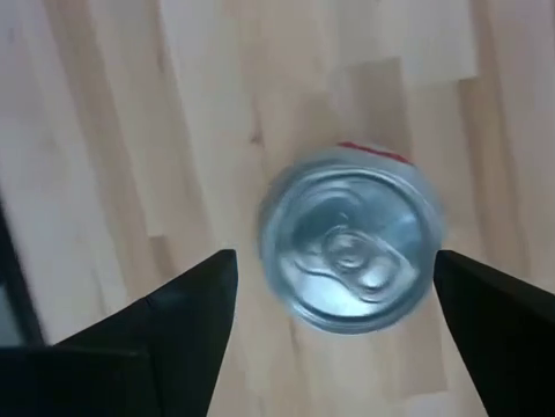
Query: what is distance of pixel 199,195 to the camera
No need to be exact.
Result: It's 0.25 metres away.
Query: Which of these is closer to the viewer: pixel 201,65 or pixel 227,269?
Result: Looks like pixel 227,269.
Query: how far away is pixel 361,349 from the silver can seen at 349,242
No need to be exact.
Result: 0.16 metres or so.
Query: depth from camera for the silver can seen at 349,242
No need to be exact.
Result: Looks like 0.11 metres.
